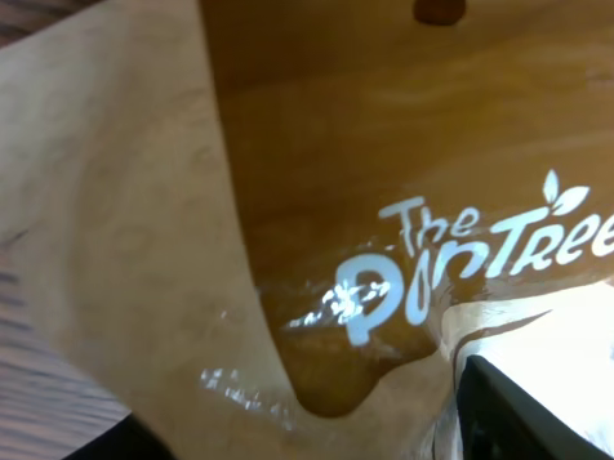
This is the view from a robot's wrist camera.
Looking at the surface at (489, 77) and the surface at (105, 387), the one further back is the surface at (105, 387).
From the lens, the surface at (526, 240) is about 3.6 inches away.
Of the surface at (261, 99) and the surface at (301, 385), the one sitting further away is the surface at (301, 385).
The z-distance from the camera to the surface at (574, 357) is 4.2 inches.
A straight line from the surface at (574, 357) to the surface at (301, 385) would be 2.9 inches long.
